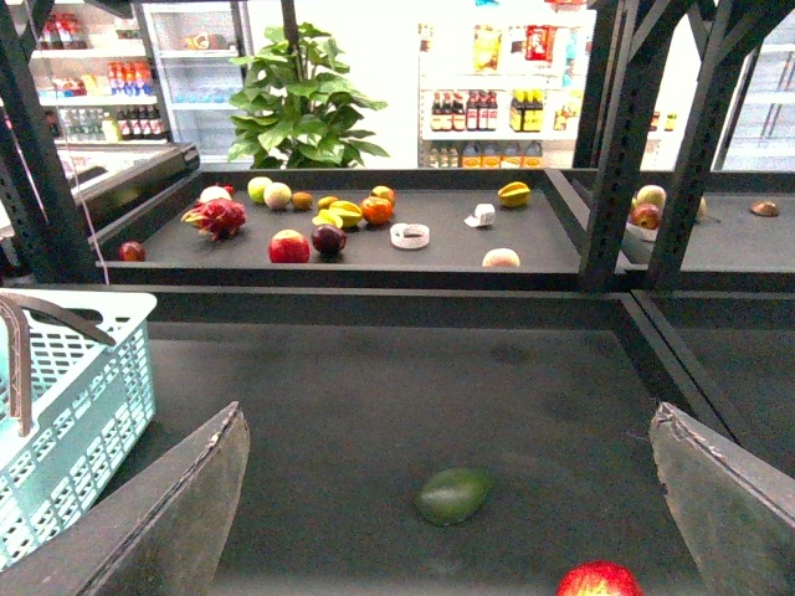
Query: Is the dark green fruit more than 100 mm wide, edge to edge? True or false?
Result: false
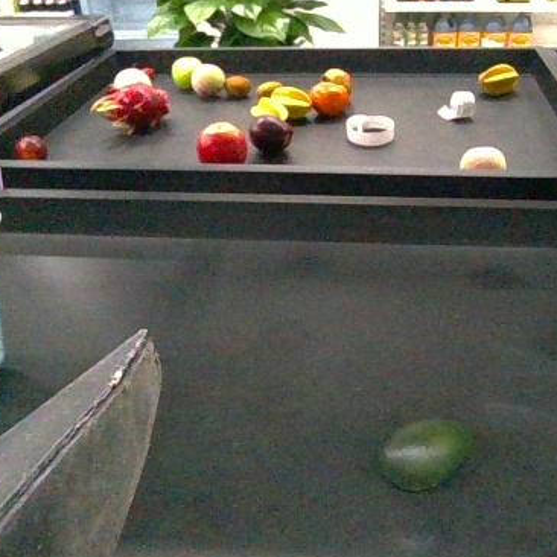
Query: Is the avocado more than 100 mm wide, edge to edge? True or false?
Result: false
